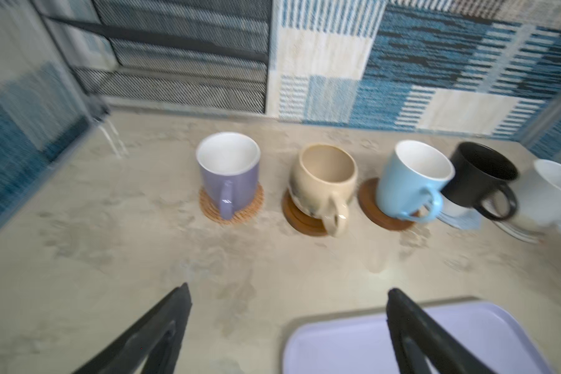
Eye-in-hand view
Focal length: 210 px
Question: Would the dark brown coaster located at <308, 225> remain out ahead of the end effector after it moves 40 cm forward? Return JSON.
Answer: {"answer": false}

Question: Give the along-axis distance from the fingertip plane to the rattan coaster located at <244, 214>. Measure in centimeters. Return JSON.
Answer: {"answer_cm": 21.9}

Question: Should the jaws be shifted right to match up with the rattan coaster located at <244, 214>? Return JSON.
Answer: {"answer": false}

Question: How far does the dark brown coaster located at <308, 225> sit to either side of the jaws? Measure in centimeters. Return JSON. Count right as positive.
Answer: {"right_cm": 3.7}

